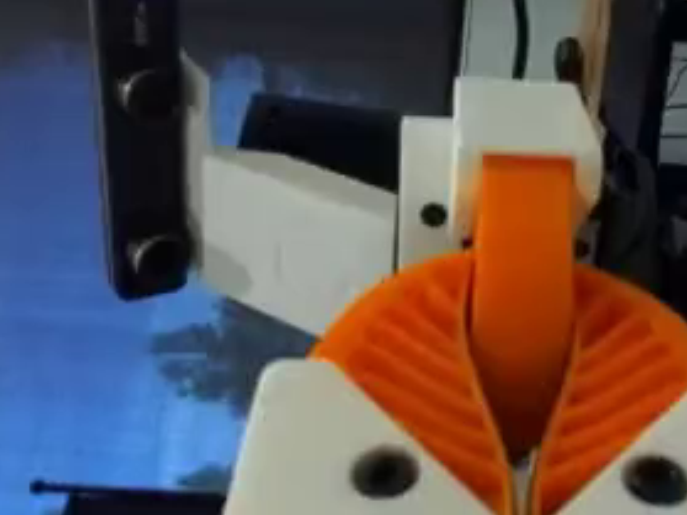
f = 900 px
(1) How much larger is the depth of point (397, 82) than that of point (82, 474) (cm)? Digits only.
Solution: 48
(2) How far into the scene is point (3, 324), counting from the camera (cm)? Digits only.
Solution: 241
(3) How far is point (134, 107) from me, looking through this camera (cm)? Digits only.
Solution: 32
